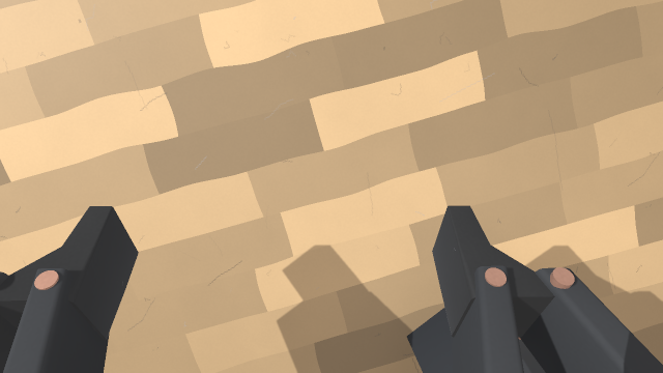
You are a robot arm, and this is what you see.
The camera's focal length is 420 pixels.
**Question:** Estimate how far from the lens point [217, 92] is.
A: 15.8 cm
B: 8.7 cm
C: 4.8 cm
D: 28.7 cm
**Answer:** A

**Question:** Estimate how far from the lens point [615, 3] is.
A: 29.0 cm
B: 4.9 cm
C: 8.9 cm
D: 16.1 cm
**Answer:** D

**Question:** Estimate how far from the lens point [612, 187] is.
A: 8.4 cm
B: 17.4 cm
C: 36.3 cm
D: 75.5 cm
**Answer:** B

